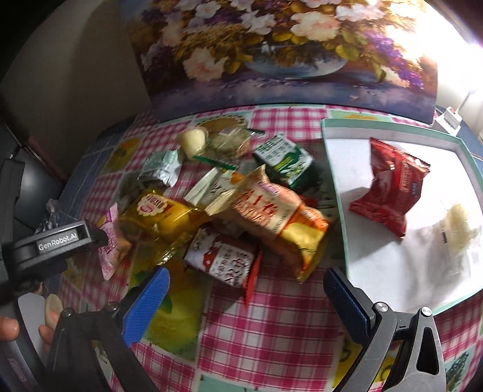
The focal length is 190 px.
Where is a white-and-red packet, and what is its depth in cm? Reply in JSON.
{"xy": [223, 256], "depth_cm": 15.3}
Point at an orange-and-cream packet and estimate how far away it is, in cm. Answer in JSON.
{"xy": [277, 217], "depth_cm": 14.1}
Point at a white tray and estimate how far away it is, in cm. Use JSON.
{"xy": [392, 265], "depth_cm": 12.8}
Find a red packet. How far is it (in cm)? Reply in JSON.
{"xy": [389, 190], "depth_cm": 12.3}
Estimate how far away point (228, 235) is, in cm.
16.2
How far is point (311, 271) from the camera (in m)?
0.14
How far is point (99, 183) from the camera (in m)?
0.33
